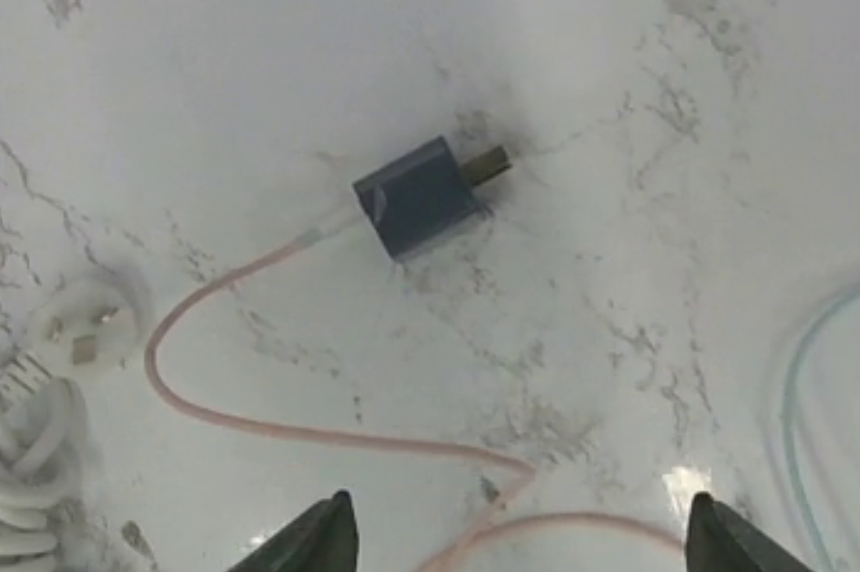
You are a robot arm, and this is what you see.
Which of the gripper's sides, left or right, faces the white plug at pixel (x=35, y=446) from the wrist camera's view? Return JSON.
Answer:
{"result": "left"}
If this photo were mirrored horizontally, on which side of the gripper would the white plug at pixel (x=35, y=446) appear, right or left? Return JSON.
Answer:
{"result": "right"}
